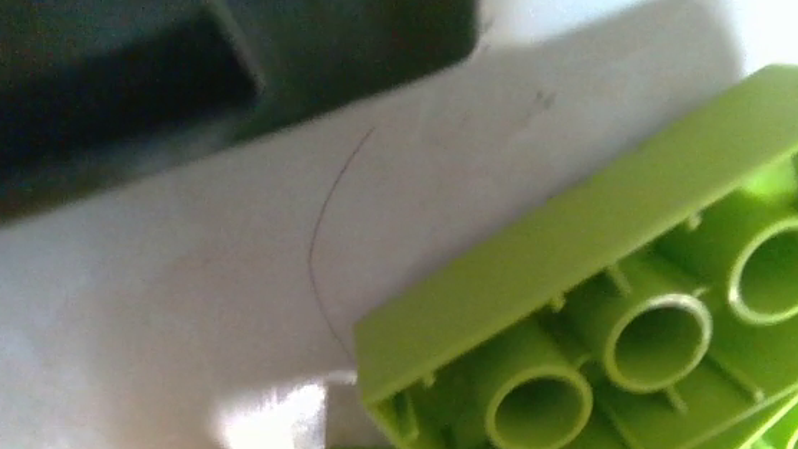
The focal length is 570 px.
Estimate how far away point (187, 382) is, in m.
0.08
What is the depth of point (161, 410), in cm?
8.4
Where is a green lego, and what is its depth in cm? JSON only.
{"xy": [681, 290], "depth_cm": 6.4}
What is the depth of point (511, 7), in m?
0.07
